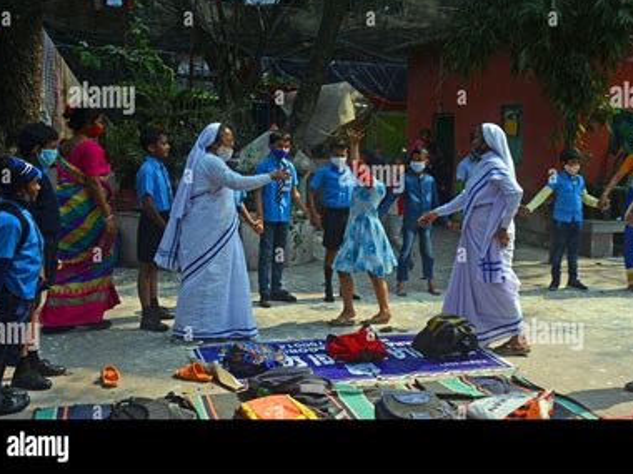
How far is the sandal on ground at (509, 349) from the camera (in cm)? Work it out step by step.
Endpoints: (493, 349), (531, 350)
Actual size ≈ 30.4 cm
Apparent size = √((531 − 493)² + (350 − 349)²) = 38 px
Focal length ≈ 770 px
Distance from the camera = focal length × actual size ÷ apparent size = 770 × 30.4 ÷ 38 = 616.0 cm
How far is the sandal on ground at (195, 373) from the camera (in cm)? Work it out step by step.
Endpoints: (173, 373), (213, 378)
Actual size ≈ 28.3 cm
Apparent size = √((213 − 173)² + (378 − 373)²) = 40 px
Distance from the camera = focal length × actual size ÷ apparent size = 770 × 28.3 ÷ 40 = 544.8 cm
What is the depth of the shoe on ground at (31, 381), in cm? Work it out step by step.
Endpoints: (11, 379), (52, 382)
Actual size ≈ 27.4 cm
Apparent size = √((52 − 11)² + (382 − 379)²) = 41 px
Distance from the camera = focal length × actual size ÷ apparent size = 770 × 27.4 ÷ 41 = 514.6 cm
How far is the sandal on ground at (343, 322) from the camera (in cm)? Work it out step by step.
Endpoints: (328, 321), (355, 323)
Actual size ≈ 25.1 cm
Apparent size = √((355 − 328)² + (323 − 321)²) = 27 px
Distance from the camera = focal length × actual size ÷ apparent size = 770 × 25.1 ÷ 27 = 715.8 cm
